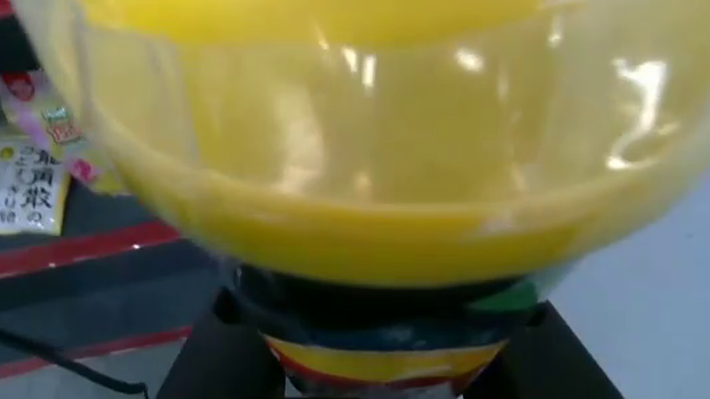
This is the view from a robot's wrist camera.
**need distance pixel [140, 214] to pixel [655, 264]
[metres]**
That's roughly 1.290 m.

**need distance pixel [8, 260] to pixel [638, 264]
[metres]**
That's roughly 1.426 m.

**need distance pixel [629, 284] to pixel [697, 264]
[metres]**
That's roughly 0.207 m.

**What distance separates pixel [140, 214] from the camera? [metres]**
Its depth is about 0.636 m.

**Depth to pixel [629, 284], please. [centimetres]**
Estimated at 120.7 cm.

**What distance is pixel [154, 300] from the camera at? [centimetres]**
97.3 cm.

